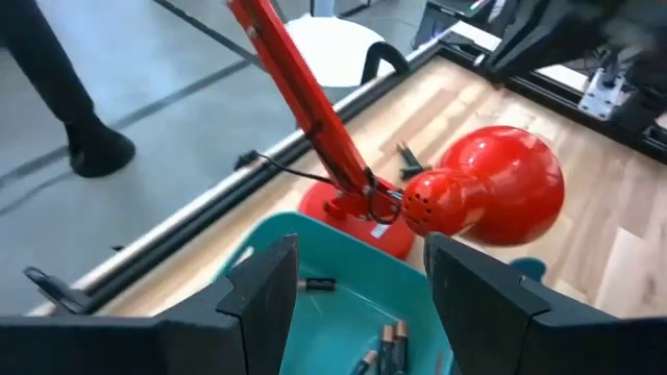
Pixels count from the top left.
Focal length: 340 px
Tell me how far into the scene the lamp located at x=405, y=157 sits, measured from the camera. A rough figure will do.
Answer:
Roughly 0.52 m from the viewpoint.
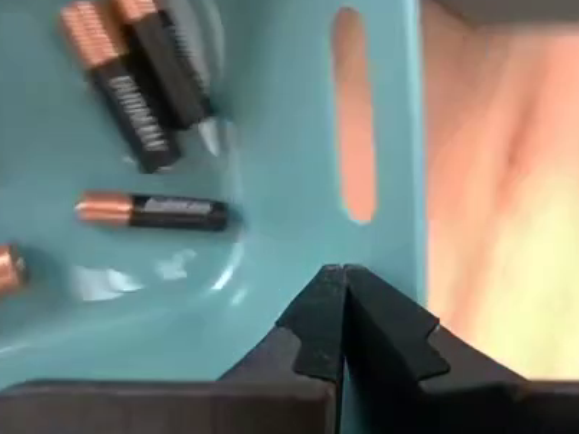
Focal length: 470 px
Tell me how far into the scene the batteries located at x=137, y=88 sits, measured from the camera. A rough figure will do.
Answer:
Roughly 0.14 m from the viewpoint.
